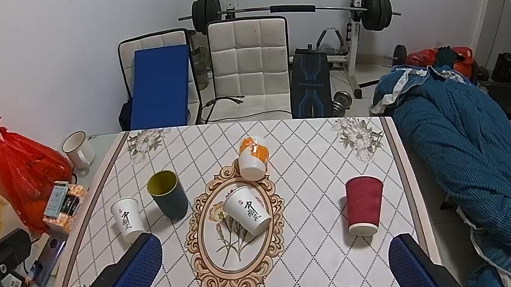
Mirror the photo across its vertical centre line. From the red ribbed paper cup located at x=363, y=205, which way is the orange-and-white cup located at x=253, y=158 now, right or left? Right.
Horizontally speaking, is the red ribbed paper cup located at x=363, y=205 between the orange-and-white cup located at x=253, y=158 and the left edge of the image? No.
